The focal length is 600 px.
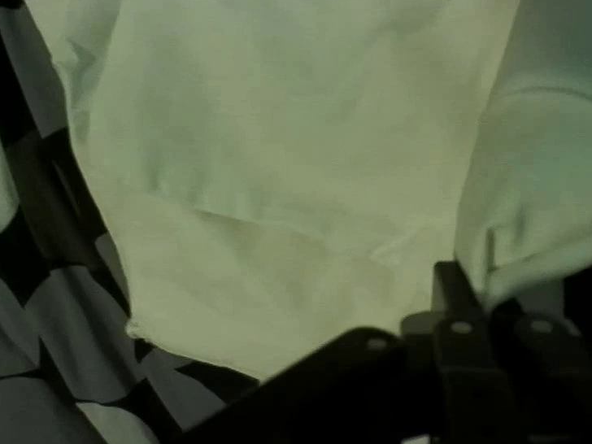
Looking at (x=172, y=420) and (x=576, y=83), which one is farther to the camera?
(x=172, y=420)

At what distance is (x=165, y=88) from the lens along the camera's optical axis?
30.2 centimetres

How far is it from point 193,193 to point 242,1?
0.096 m

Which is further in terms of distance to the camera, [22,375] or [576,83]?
[22,375]

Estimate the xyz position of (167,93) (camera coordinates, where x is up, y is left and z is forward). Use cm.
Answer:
(6.3, 6.2, 30.2)

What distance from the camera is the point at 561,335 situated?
12.1 centimetres

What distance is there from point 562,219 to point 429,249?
0.415ft

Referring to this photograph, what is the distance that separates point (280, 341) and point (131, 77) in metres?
0.152

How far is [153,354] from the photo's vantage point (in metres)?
0.410

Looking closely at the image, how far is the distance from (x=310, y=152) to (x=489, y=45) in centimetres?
9.6

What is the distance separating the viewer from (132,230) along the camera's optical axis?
0.327 metres

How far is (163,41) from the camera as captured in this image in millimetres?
300

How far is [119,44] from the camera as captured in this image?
0.304m

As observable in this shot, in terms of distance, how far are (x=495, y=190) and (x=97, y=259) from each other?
325mm

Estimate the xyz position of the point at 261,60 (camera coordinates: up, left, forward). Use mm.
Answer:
(77, 16, 290)

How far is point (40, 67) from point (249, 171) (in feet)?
0.660

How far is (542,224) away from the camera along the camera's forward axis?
15.0 centimetres

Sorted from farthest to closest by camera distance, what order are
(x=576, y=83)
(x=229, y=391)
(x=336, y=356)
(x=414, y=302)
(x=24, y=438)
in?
1. (x=24, y=438)
2. (x=229, y=391)
3. (x=414, y=302)
4. (x=576, y=83)
5. (x=336, y=356)

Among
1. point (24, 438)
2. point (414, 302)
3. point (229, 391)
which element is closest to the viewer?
point (414, 302)

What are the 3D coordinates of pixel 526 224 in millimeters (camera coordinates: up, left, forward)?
(-1, -60, 151)

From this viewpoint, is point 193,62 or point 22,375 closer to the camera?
point 193,62

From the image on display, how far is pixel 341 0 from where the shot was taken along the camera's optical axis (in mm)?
273

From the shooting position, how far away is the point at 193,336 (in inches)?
13.48
